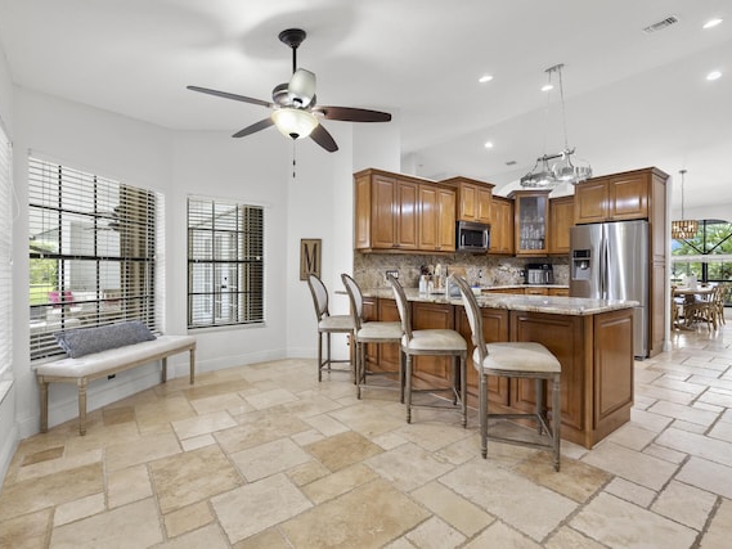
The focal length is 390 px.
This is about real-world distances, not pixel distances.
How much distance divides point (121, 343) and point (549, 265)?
627 cm

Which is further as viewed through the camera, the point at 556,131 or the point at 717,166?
the point at 717,166

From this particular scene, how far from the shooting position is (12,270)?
2871 millimetres

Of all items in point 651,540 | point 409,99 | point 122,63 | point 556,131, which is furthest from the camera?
point 556,131

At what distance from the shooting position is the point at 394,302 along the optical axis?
3926 millimetres

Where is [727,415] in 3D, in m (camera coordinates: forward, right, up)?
(2.84, 2.78, -1.09)

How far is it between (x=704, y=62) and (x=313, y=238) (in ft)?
14.9

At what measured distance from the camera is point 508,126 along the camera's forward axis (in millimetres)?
5479

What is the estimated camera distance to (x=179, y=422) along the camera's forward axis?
119 inches

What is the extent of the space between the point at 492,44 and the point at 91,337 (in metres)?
4.16

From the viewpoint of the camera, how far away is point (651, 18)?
2.99 metres

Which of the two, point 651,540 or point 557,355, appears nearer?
point 651,540

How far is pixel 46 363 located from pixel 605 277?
19.6 feet

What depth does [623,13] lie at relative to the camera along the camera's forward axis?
2.88 m

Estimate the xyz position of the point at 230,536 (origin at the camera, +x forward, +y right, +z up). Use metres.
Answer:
(1.71, -0.58, -1.14)

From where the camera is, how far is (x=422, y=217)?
4.81 m

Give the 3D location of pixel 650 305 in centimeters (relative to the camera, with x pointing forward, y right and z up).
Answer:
(482, 368, -40)

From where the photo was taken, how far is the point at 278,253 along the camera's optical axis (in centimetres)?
494

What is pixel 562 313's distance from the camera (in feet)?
7.65

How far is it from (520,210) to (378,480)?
5.36 meters

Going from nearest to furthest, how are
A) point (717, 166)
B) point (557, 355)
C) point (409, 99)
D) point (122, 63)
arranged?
1. point (557, 355)
2. point (122, 63)
3. point (409, 99)
4. point (717, 166)

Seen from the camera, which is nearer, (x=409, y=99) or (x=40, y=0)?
(x=40, y=0)

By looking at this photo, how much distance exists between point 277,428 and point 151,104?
3149mm
